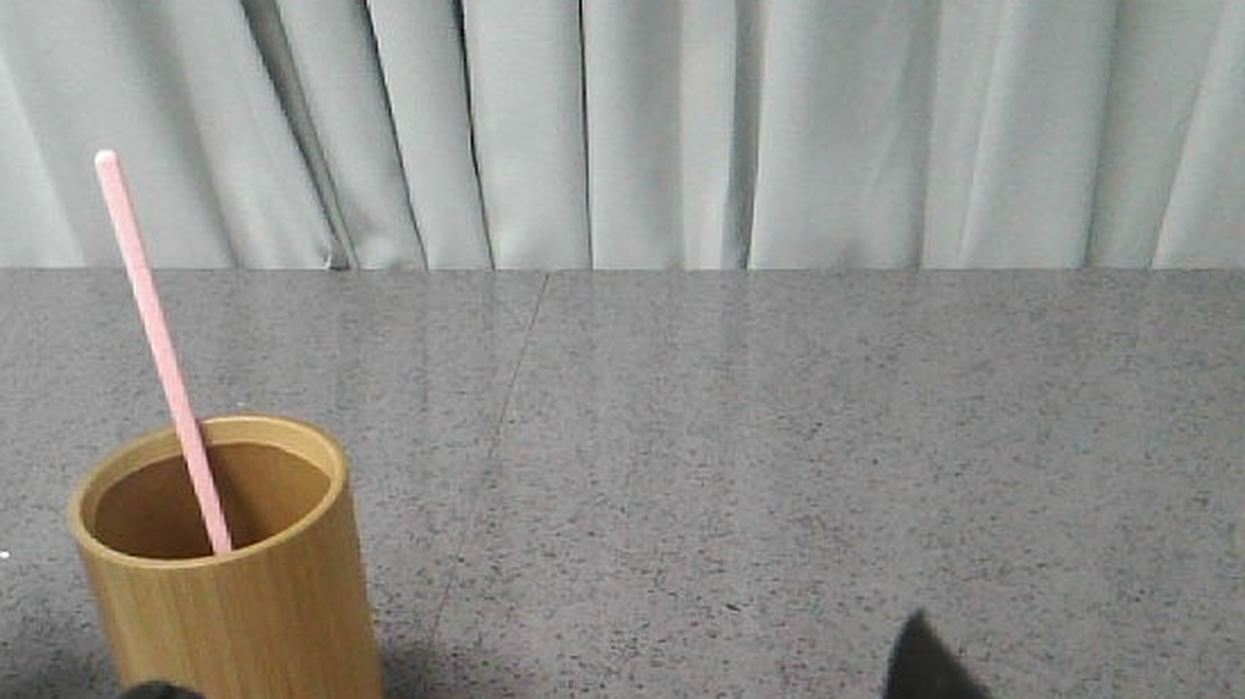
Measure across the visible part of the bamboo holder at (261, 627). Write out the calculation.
Actual span ≈ 7.5 cm
Edge pixels: (126, 685), (368, 604)
Span in the image = √((368 - 126)² + (685 - 604)²) = 255 px
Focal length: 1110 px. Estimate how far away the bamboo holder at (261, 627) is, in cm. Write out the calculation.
Depth = focal length × actual span / span in the image = 1110 × 7.5 / 255 = 32.6 cm
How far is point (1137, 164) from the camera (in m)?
0.707
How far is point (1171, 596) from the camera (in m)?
0.460
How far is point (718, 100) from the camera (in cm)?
72.9
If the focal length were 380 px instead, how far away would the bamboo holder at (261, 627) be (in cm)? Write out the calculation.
Depth = focal length × actual span / span in the image = 380 × 7.5 / 255 = 11.2 cm
